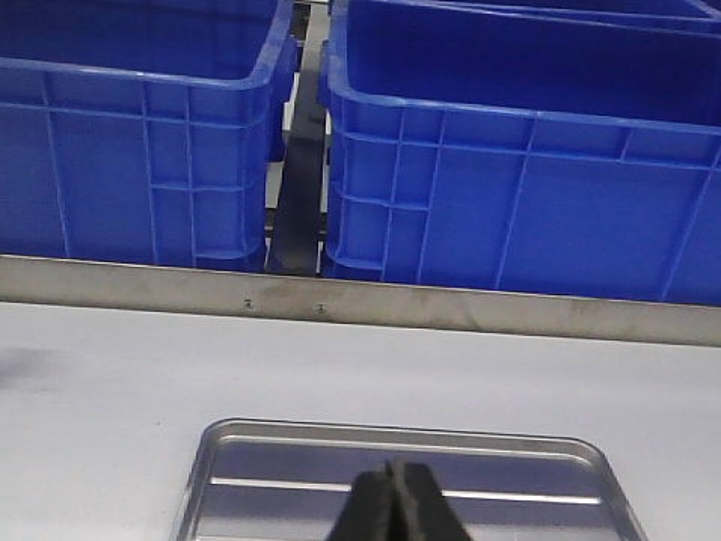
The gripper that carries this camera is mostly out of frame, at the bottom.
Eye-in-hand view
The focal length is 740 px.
How far past the fingertips, in the pointing direction, is the tray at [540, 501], in inches? Round it. Answer in JSON.
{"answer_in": 10}

What lateral offset separates the tray from the gripper's fingertips, in inches? Round it. Answer in JSON. Positive means left.
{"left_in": -3}

